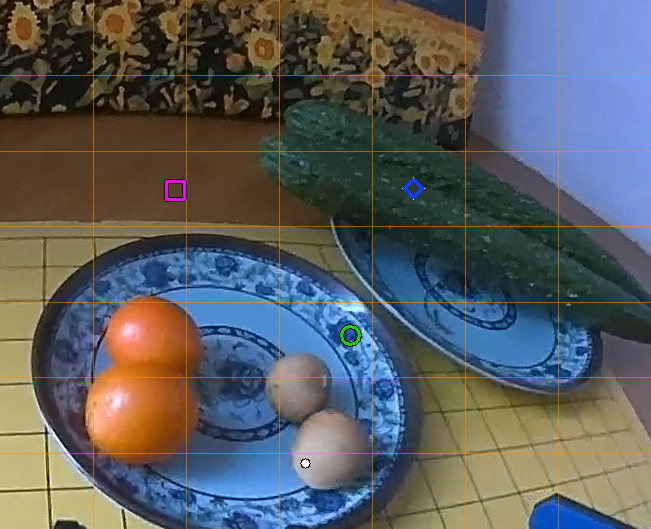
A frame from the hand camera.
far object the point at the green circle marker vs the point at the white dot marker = the point at the green circle marker
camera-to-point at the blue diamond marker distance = 0.287 meters
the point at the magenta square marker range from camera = 0.316 meters
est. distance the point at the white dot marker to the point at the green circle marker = 0.081 meters
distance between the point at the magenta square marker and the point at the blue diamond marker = 0.132 meters
